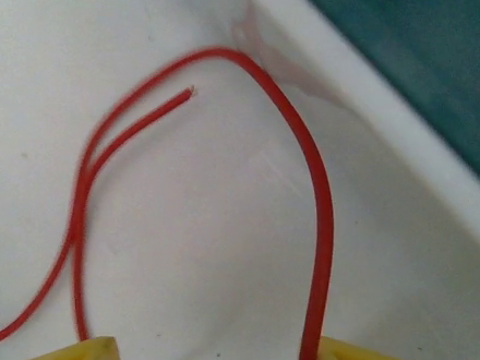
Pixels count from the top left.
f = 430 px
### Which side should the gripper move toward to increase its distance from the teal tray at [456, 35]?
Left

### Is the gripper's fingertip position past the teal tray at [456, 35] after moving 3 centimetres forward? Yes or no?
No

